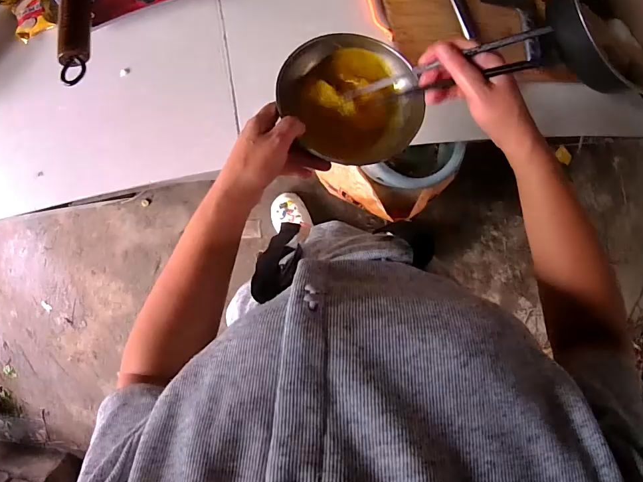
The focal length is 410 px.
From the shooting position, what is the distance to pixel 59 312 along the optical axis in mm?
1375

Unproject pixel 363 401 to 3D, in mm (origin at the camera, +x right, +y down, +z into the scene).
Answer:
(24, 83, 201)

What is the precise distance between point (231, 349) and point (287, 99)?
0.889ft

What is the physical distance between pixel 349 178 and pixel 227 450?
0.681 m

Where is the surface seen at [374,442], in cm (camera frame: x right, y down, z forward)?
(2.9, 9.8, 18.3)

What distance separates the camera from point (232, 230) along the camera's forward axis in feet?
1.195

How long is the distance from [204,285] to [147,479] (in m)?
0.192

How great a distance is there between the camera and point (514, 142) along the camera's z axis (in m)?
0.325

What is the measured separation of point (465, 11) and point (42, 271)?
1.637m

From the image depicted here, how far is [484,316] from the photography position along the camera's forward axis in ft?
0.798

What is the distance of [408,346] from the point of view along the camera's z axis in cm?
22.6

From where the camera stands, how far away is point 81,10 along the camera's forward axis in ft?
0.929

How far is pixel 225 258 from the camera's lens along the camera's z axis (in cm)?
36.5

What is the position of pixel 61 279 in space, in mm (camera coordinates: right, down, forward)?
(-1013, 142, 1358)

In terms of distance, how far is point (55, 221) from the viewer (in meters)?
1.307

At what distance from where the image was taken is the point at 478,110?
1.064ft
